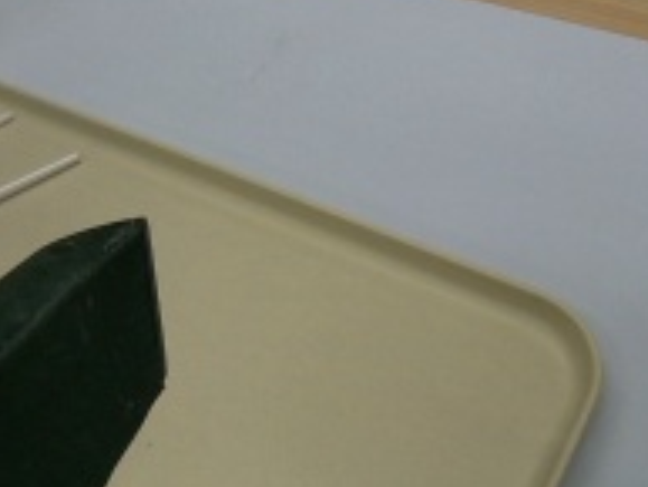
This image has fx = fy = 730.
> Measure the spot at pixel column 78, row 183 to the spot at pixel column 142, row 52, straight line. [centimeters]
11.9
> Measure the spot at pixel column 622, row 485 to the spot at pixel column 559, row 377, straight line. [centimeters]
4.1
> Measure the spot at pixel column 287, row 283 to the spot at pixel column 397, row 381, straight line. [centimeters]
6.4
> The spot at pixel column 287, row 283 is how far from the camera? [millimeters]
294
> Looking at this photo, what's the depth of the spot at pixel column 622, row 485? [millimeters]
218
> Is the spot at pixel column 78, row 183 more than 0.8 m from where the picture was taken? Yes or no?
no
